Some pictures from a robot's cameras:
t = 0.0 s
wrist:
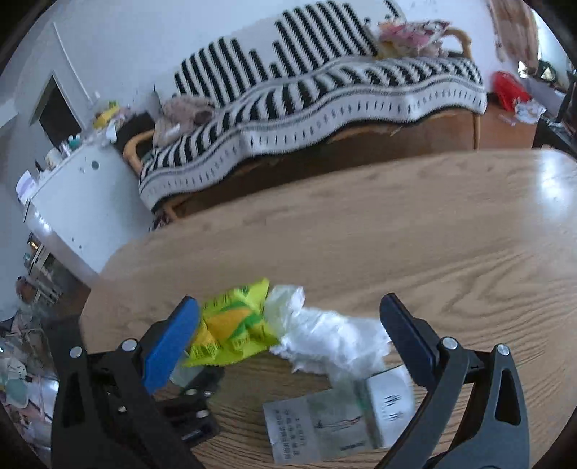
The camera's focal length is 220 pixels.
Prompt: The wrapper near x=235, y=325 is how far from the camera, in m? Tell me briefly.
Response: I'd say 0.15 metres.

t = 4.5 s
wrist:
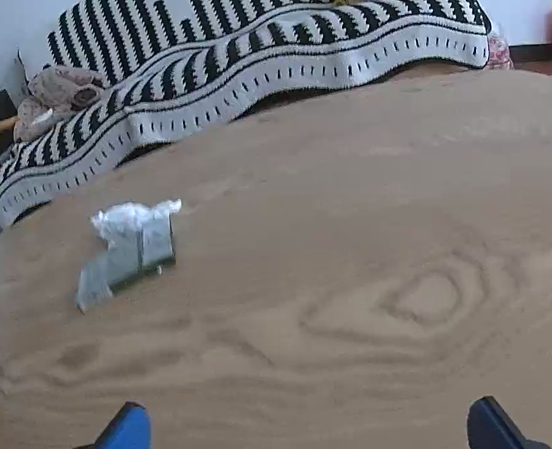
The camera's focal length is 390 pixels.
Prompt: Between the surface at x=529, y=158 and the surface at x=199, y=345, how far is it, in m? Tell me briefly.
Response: Around 0.32 metres, point to point.

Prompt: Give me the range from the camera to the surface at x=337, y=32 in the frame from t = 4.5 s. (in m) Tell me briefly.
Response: It's roughly 0.96 metres from the lens.

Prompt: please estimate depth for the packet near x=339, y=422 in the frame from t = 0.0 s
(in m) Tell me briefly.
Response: Roughly 0.11 metres from the viewpoint.

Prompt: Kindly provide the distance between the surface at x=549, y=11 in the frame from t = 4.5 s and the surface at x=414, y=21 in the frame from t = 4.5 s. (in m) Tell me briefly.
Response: Close to 1.44 metres.

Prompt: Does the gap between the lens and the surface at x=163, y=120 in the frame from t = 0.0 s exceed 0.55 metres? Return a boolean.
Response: True

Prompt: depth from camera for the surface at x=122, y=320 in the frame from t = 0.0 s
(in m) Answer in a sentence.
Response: The camera is 0.29 metres from the surface at x=122, y=320 in the frame from t = 0.0 s.

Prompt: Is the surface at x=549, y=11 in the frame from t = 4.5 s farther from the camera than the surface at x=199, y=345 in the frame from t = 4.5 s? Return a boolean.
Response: True

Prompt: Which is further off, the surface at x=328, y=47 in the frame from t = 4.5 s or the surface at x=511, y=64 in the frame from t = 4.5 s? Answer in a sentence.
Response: The more distant is the surface at x=511, y=64 in the frame from t = 4.5 s.

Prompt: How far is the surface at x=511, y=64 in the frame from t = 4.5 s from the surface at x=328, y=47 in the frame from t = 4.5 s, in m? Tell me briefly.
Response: About 1.31 metres apart.

